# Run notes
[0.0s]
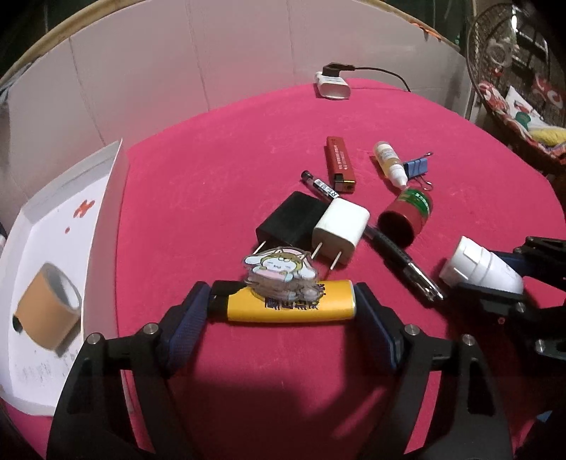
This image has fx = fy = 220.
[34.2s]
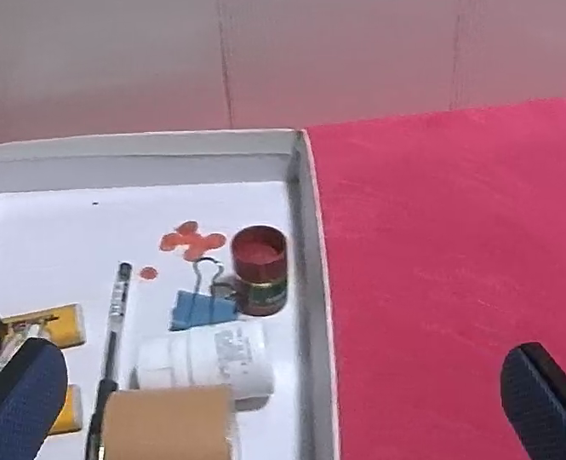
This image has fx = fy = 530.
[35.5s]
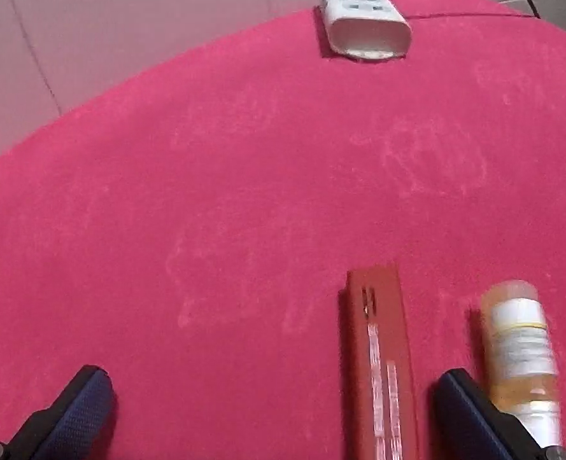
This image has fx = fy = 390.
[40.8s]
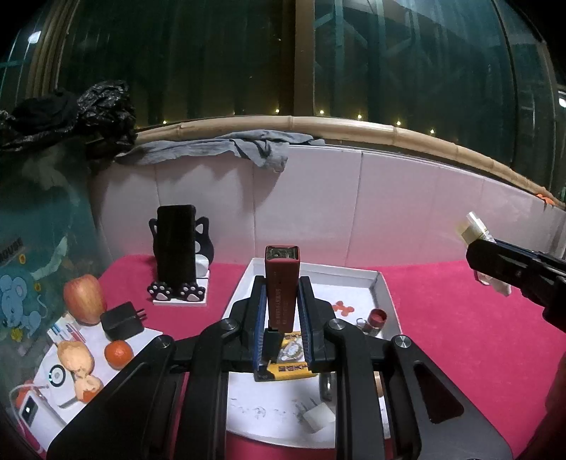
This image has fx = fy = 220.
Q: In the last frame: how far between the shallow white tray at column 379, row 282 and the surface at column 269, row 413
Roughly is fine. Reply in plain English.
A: Estimated: 29 cm.
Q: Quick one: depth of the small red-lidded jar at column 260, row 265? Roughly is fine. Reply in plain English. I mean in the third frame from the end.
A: The camera is 25 cm from the small red-lidded jar at column 260, row 265.
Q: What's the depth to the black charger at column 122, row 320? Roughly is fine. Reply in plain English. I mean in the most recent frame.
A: The depth is 24 cm.
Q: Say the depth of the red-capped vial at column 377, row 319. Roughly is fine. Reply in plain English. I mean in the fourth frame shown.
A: The camera is 28 cm from the red-capped vial at column 377, row 319.
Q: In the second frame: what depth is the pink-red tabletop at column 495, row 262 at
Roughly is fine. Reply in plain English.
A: Somewhere near 30 cm.
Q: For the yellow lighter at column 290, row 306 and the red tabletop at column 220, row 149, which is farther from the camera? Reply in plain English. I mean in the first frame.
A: Probably the red tabletop.
